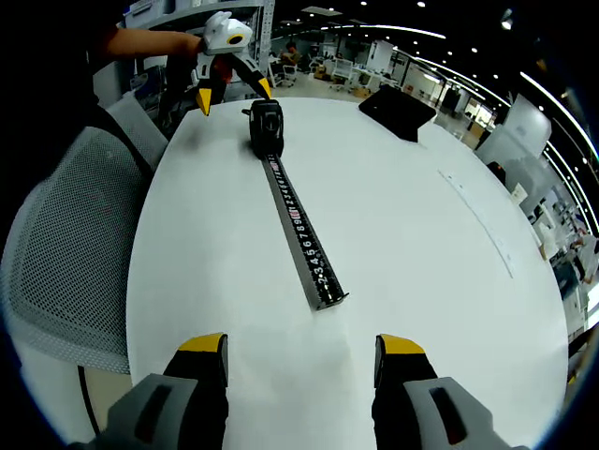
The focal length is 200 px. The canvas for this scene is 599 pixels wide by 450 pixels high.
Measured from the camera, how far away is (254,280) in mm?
176

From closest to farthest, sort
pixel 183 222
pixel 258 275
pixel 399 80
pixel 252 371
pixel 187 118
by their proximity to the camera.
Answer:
pixel 252 371 < pixel 258 275 < pixel 183 222 < pixel 187 118 < pixel 399 80

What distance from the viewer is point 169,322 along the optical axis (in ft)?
0.453

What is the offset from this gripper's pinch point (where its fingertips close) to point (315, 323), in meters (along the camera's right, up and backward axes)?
(0.008, -0.013, -0.035)

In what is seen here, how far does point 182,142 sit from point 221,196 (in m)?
0.212

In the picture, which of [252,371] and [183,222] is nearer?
[252,371]

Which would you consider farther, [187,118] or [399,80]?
[399,80]

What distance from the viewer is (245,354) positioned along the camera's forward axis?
0.450 ft

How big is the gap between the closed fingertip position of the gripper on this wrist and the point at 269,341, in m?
0.045

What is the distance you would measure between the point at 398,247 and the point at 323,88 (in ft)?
13.755

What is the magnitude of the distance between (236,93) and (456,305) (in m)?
1.199

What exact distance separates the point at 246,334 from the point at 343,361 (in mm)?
86

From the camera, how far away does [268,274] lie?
0.181m

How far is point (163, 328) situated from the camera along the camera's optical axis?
0.133m

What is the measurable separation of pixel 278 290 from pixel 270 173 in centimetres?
15.6

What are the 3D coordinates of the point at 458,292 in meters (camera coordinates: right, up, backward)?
(0.204, -0.070, -0.194)

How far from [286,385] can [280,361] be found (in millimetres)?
22

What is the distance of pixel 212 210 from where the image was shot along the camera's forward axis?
0.216 m

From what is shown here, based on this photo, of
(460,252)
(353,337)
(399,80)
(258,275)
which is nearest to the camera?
(353,337)

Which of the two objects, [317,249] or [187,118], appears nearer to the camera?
[317,249]

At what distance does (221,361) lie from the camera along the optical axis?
75 millimetres

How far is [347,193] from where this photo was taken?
0.857 feet

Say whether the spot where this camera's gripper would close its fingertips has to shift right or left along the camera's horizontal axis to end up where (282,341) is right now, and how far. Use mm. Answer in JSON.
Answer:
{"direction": "left", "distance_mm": 21}

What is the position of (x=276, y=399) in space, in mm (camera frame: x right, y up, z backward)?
(-20, -128, -118)

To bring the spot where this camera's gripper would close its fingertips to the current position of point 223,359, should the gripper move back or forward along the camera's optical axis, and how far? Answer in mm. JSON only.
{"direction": "back", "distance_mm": 47}

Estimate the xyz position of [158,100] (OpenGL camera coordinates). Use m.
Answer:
(-0.765, 0.730, -0.649)

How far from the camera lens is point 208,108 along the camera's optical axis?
9.51 inches
